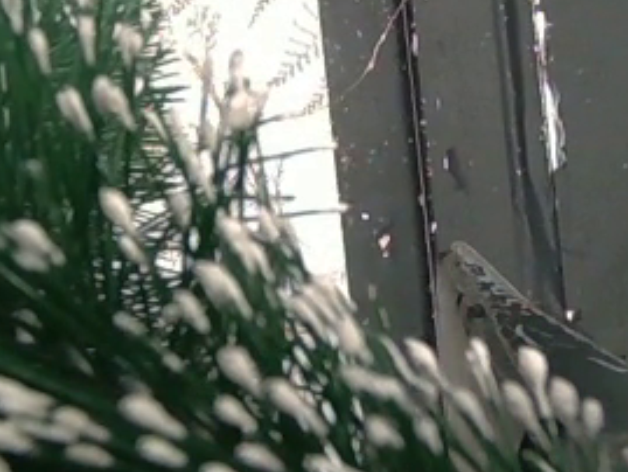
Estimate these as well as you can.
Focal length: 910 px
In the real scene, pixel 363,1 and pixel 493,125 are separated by 3.4 inches, point to point.
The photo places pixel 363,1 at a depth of 16.8 inches.
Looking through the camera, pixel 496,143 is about 17.0 inches away.
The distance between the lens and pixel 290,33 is 16.8 inches.
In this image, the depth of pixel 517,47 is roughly 16.8 inches.
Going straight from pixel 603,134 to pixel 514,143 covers 1.7 inches.
